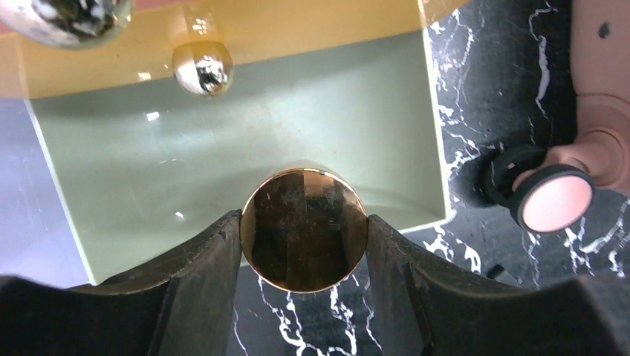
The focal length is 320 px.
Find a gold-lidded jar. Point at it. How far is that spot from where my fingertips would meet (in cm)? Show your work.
Where the fingertips would meet: pixel (304, 219), depth ≈ 14.9 cm
Gold-lidded jar: pixel (304, 218), depth ≈ 13.4 cm
Forward = object depth - fingertip depth = 13.4 - 14.9 = -1.5 cm
Right of the fingertips ≈ 0.1 cm
Down from the fingertips ≈ -0.2 cm
Distance = √(forward² + right² + down²) = √((-1.5)² + 0.1² + (-0.2)²) = 1.5 cm
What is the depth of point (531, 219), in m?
0.225
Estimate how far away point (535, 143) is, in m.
0.266
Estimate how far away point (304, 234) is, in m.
0.134
